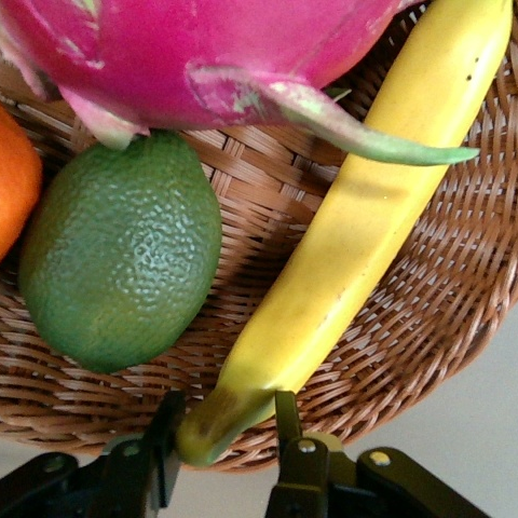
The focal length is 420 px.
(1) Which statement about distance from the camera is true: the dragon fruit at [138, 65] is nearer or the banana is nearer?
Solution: the dragon fruit is nearer
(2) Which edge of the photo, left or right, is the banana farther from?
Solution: left
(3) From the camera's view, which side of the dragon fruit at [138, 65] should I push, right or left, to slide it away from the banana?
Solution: right
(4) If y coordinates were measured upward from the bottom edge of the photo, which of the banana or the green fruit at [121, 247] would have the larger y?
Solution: the banana
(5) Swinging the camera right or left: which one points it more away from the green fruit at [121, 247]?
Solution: right
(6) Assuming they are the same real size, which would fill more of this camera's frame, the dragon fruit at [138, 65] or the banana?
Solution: the dragon fruit
